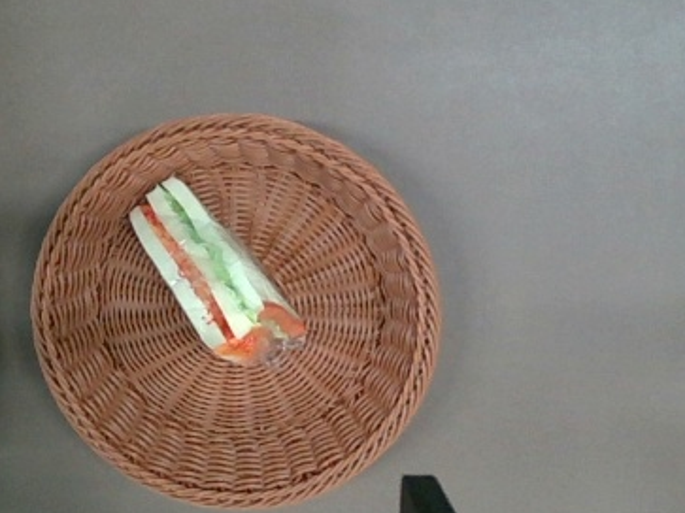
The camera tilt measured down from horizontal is 78°.
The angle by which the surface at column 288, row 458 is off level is 54°.
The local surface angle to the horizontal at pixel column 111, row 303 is 3°.
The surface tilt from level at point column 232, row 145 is 59°.
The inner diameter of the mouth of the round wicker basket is 274 mm.
